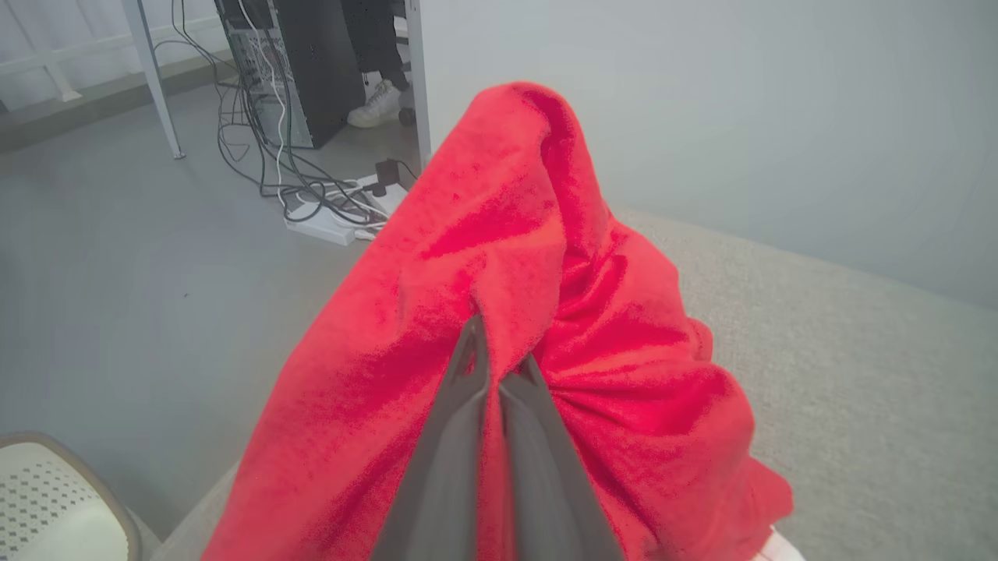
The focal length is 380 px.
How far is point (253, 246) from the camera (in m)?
1.001
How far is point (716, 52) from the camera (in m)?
0.459
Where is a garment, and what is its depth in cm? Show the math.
Location: (365, 33)
Endpoints: (354, 49), (395, 40)
Size in the image = √((395 - 354)² + (49 - 40)²) = 42 px
True size ≈ 17.7 cm
Depth = focal length × true size / size in the image = 380 × 17.7 / 42 = 160.1 cm
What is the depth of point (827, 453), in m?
0.176
